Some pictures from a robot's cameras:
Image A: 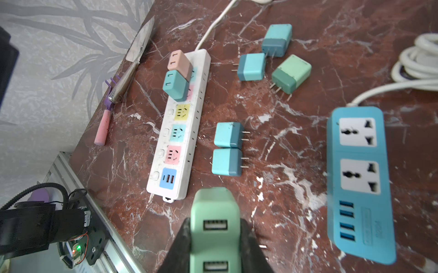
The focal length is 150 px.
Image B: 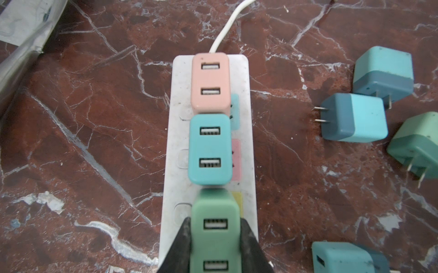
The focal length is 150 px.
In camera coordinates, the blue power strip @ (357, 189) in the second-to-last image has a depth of one hundred seventy-four millimetres.
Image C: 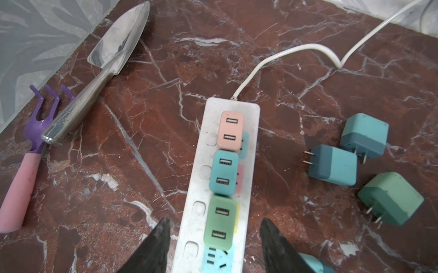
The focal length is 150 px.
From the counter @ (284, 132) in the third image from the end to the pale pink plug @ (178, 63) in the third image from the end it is two hundred twenty-nine millimetres.
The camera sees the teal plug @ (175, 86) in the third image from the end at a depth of two hundred ninety-three millimetres.
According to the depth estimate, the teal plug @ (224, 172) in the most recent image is one hundred fifty-four millimetres from the camera.
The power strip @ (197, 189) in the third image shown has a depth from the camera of one hundred ninety-five millimetres.
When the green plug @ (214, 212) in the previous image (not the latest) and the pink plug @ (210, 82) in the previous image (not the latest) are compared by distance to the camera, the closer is the green plug.
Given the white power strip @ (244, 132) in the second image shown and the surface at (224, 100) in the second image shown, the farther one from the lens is the white power strip @ (244, 132) in the second image shown.
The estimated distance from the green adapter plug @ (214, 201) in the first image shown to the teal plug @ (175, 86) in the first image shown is two hundred fifty-nine millimetres.
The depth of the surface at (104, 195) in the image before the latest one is one hundred fifty-nine millimetres.
